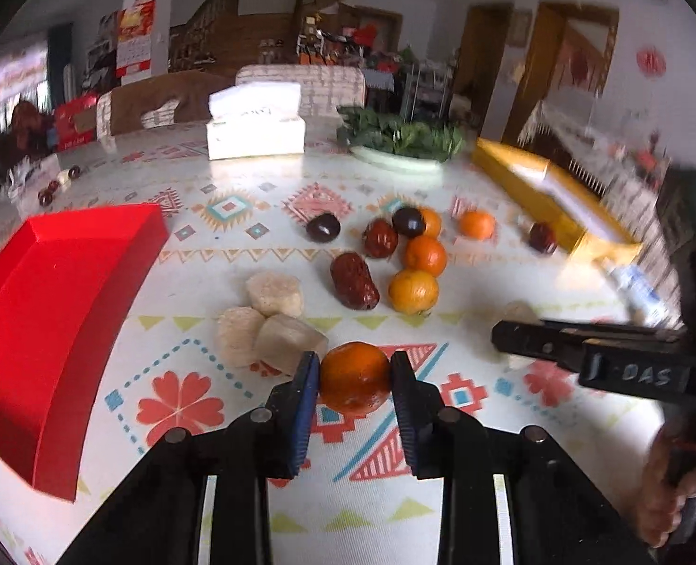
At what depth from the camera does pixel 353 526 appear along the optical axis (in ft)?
0.325

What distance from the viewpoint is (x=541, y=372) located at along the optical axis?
0.170 m

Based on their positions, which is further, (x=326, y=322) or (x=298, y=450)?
(x=326, y=322)

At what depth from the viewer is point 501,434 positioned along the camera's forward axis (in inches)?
2.68

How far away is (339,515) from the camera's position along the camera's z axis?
0.336 ft

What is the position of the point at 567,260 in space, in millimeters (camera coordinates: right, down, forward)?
(275, -28, 288)

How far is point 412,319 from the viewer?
0.195 metres

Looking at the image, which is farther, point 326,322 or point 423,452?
point 326,322

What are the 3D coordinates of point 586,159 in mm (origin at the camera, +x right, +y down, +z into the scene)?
(1222, -641, 1009)

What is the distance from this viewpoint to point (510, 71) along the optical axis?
75.43 inches

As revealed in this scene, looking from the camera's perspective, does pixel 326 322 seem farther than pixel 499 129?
No

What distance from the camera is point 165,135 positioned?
1.502ft

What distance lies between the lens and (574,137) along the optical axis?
3.450 ft

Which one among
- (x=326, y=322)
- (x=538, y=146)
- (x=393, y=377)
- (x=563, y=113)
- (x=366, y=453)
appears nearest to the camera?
(x=393, y=377)

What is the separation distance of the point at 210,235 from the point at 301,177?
14.5cm

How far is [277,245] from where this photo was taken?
0.234m

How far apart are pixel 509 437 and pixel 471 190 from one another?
0.385m

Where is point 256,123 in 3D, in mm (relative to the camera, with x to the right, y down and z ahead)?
(-124, -214, 334)

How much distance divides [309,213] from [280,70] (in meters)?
0.716

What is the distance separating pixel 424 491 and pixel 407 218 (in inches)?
7.22

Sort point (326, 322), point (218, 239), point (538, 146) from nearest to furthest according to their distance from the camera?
point (326, 322) → point (218, 239) → point (538, 146)

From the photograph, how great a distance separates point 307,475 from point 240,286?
134 mm

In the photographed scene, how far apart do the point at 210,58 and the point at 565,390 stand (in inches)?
160.50
